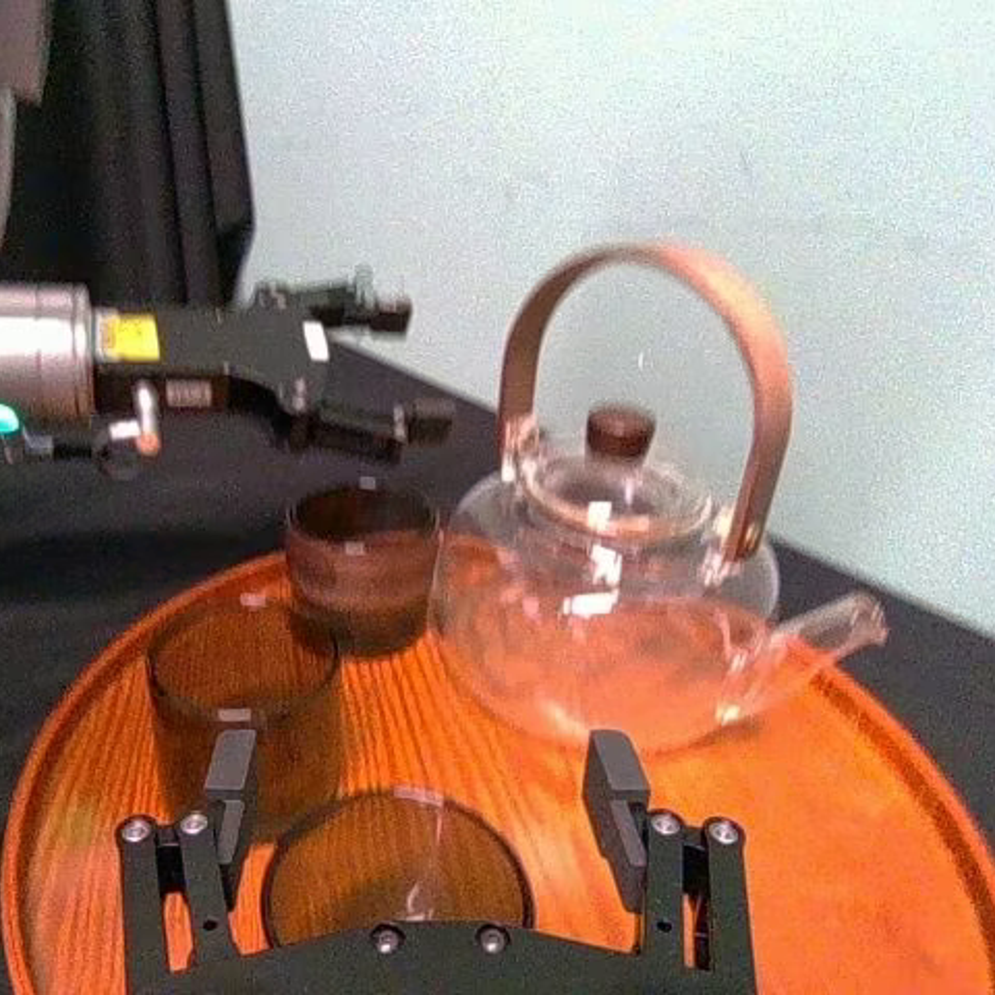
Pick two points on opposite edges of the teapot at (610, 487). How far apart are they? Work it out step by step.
Physical size: about 19.3 cm
Edge pixels: (537, 287), (701, 737)
Size in the image = sqrt((701 - 537)^2 + (737 - 287)^2) = 479 px
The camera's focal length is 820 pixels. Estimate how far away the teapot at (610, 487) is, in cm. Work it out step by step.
Distance from the camera = focal length * physical size / size in the image = 820 * 19.3 / 479 = 33.0 cm
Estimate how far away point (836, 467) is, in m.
0.479
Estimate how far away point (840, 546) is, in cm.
48.8
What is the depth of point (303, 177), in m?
0.874
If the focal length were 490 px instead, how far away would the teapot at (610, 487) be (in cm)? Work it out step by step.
Distance from the camera = focal length * physical size / size in the image = 490 * 19.3 / 479 = 19.7 cm
